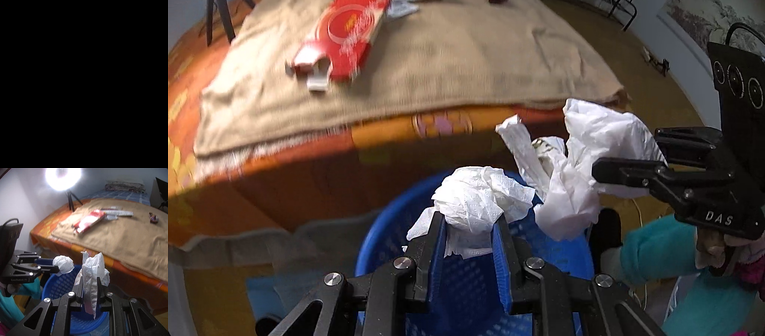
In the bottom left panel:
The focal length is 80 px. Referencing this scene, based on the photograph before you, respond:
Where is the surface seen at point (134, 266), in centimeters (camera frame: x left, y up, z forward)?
(-13.0, -3.6, 17.3)

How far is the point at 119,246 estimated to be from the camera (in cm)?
22.1

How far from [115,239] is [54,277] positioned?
0.272 metres

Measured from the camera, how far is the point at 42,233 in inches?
19.78

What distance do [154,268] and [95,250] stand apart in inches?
7.23

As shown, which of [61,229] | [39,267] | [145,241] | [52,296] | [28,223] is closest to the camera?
[39,267]

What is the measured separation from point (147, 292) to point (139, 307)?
20.4cm

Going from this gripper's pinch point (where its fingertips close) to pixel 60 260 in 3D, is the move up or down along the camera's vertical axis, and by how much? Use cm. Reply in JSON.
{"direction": "up", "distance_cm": 2.5}

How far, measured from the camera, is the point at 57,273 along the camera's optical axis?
17.8 centimetres

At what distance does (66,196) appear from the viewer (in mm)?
898

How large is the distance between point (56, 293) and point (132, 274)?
0.320 metres

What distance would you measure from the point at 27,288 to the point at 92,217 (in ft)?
1.747

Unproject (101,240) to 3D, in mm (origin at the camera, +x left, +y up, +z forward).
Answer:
(-58, 39, 259)

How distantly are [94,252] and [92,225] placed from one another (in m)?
0.122

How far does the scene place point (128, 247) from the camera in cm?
20.9

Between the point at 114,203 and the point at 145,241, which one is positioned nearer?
the point at 145,241

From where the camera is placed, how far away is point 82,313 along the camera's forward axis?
1.078 ft

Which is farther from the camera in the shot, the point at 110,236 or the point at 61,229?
the point at 61,229

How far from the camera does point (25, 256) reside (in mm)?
163

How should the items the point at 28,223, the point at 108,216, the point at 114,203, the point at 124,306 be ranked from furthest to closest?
the point at 28,223 > the point at 114,203 > the point at 108,216 > the point at 124,306

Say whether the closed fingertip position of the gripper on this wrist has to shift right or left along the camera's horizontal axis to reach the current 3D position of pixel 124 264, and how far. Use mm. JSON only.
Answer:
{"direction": "right", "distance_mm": 97}

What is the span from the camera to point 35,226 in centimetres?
73.5

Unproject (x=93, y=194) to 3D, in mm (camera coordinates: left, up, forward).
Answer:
(-138, 997, 1087)

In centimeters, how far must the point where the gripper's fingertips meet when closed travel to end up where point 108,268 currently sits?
10.9

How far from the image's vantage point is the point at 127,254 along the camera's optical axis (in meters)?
0.199

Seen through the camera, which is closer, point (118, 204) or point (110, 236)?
point (110, 236)

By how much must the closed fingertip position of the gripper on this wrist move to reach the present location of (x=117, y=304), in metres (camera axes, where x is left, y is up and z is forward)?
(-0.020, 0.001, -0.072)
